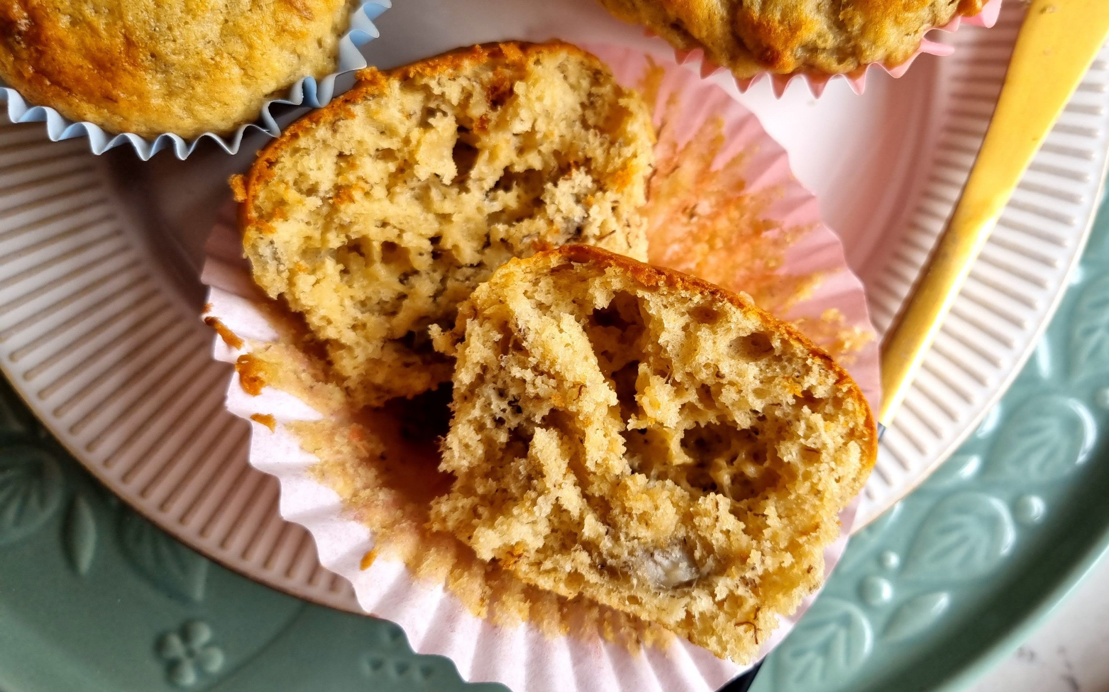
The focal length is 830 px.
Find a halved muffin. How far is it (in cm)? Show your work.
Location: (648, 442)
Edge pixels: (438, 336), (834, 539)
Size in pixels = √((834 − 438)² + (539 − 336)²) = 445 px
Physical size ≈ 6.3 cm
Distance = focal length × physical size ÷ size in pixels = 830 × 6.3 ÷ 445 = 11.8 cm
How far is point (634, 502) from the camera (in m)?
0.116
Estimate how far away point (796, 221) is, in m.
0.143
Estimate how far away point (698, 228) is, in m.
0.146
